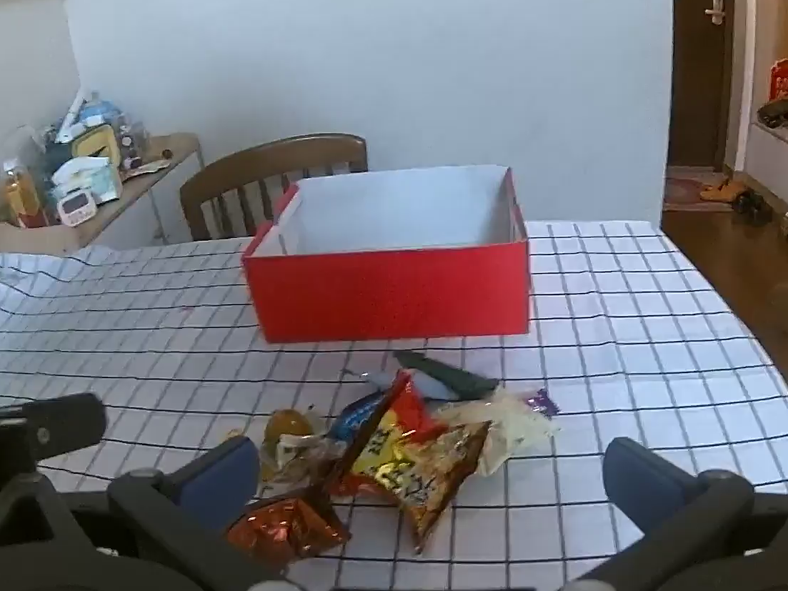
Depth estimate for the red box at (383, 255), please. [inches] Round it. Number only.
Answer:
19
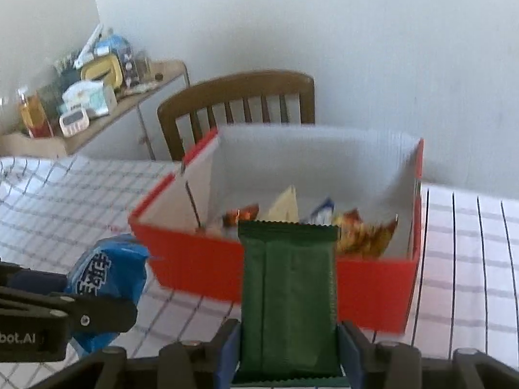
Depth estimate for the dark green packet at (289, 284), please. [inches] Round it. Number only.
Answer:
6
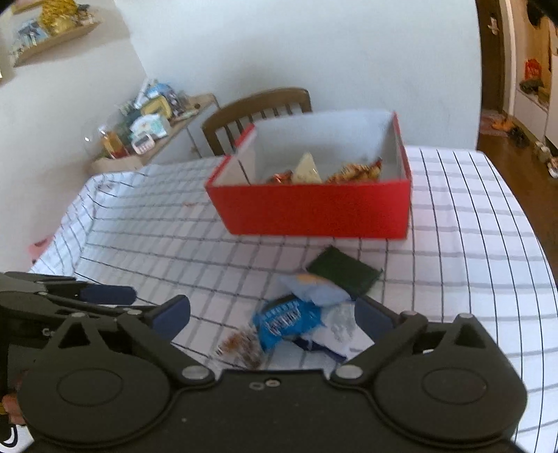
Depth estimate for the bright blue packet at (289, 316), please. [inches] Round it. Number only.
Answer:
10
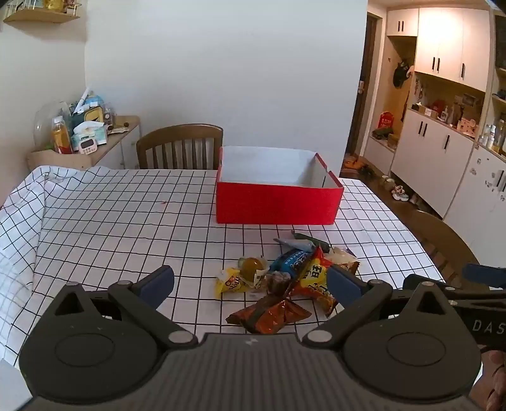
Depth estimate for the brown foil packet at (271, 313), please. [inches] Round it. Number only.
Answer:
12
